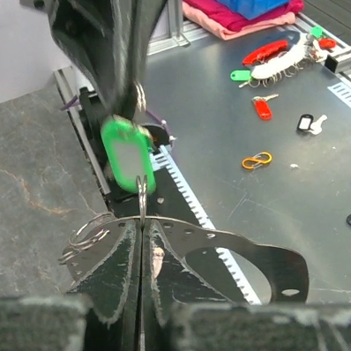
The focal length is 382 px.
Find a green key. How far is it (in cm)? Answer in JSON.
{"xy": [127, 154], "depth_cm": 17.6}
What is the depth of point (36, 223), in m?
0.600
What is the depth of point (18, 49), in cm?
78.6
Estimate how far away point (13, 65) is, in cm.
80.4
